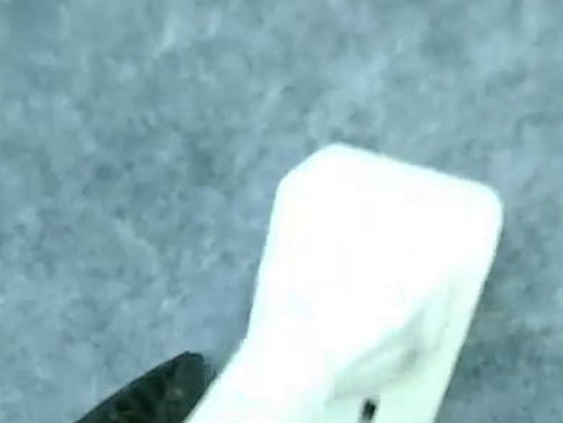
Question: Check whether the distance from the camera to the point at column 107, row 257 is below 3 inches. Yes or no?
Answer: no

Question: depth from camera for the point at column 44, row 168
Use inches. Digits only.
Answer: 4.6

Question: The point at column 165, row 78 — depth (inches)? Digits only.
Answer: 4.3

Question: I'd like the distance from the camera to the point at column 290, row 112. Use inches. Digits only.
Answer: 4.3

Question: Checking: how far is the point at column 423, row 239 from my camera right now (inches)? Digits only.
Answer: 3.6

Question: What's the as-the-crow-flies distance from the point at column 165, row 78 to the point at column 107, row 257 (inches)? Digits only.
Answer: 1.3

